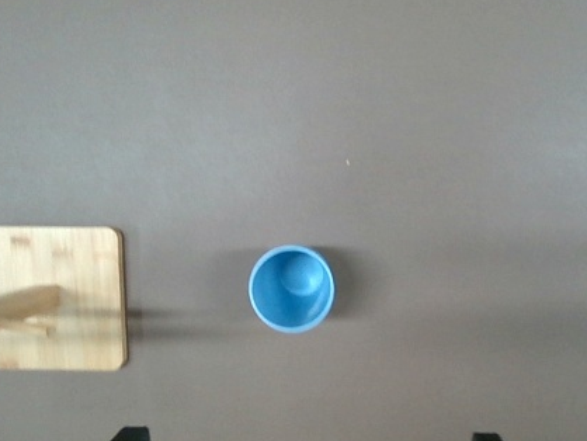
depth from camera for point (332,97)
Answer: I'd estimate 23.4 inches.
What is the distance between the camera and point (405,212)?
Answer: 23.2 inches from the camera.
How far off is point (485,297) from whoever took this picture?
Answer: Estimated at 23.0 inches.
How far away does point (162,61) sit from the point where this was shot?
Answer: Somewhere near 24.1 inches.
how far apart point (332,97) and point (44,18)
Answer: ~12.6 inches
